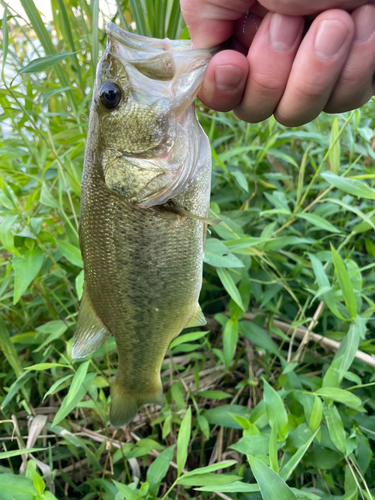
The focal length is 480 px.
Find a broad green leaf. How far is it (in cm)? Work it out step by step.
Position in the image: (344, 283)
Opposite edges: (331, 245), (355, 316)
Apparent size = √((355 - 331)² + (316 - 245)²) = 75 px
True size ≈ 4.2 cm
Depth = focal length × true size / apparent size = 480 × 4.2 / 75 = 26.9 cm
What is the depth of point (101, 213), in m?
0.245
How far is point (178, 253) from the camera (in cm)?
25.2
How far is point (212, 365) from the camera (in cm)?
37.0
